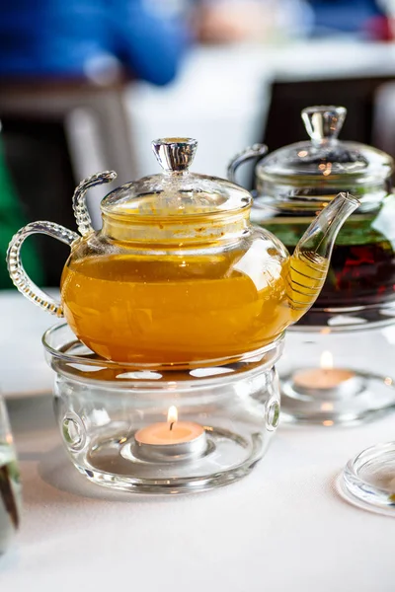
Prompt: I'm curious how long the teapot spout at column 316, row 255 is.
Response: 7.3 cm.

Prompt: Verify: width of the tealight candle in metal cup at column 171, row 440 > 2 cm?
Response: Yes.

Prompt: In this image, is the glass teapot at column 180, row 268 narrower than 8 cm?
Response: No.

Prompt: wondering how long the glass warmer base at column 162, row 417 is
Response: 11.6 cm.

